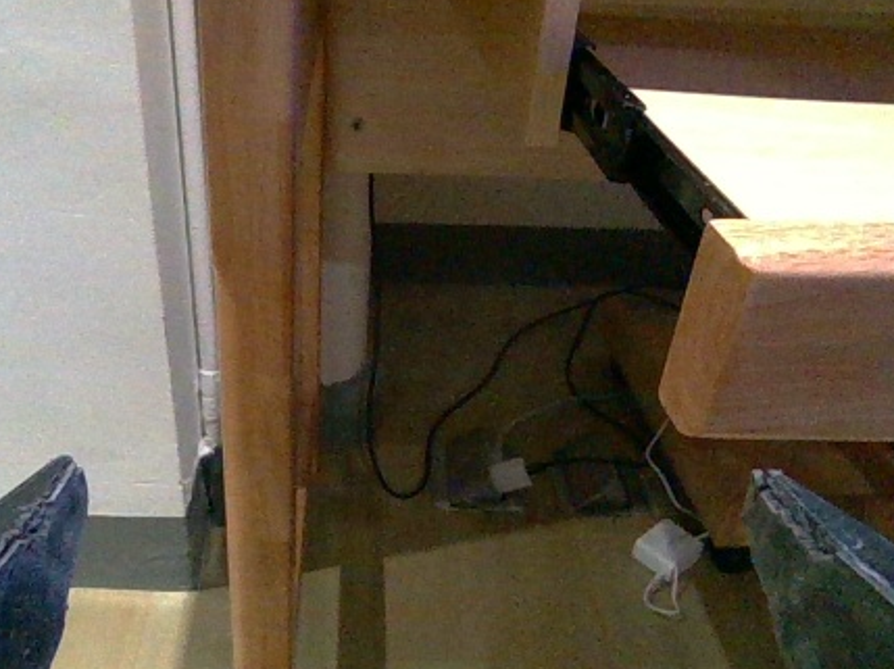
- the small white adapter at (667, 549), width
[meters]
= 0.058
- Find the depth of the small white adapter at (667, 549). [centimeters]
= 97.1
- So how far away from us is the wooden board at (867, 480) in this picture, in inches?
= 37.5
